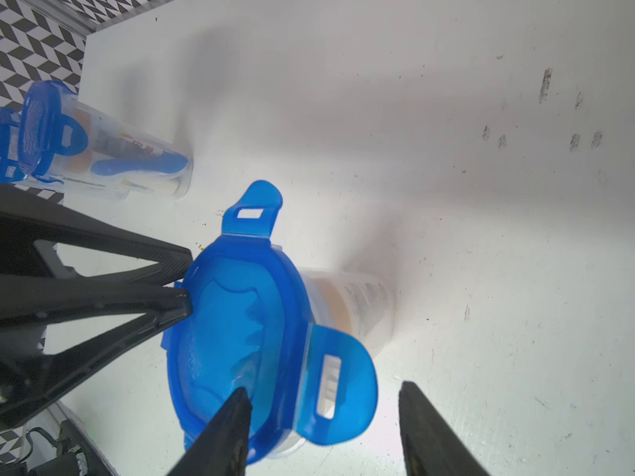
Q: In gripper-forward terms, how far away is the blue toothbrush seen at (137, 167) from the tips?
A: 0.250 m
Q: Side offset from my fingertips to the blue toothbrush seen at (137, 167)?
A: 0.201 m left
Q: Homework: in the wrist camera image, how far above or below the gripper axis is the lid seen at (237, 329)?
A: 0.006 m up
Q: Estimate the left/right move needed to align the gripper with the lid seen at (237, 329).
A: 0.033 m left
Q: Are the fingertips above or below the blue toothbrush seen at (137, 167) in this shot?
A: below
